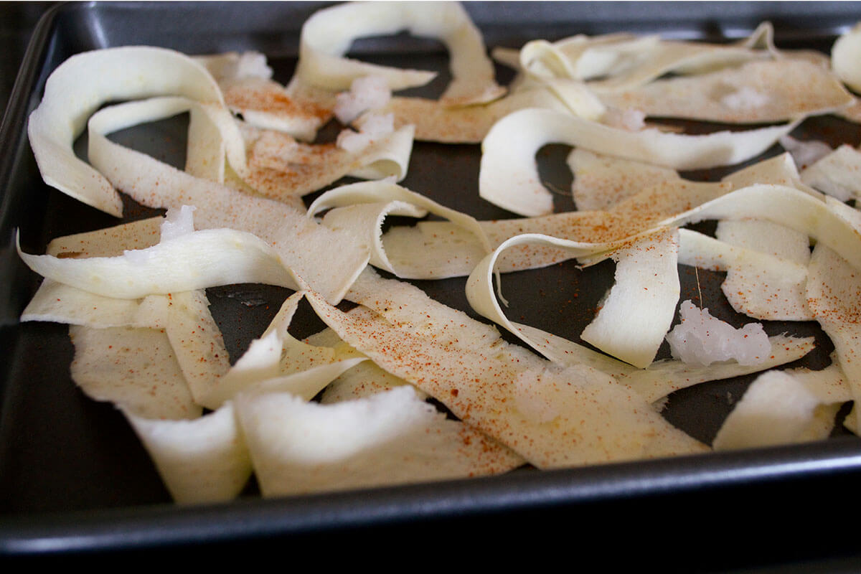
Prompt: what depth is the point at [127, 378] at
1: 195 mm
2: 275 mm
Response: 2

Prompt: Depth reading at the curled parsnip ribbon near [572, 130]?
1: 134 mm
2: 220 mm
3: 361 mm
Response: 3

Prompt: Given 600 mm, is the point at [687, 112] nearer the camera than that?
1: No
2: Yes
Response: 2

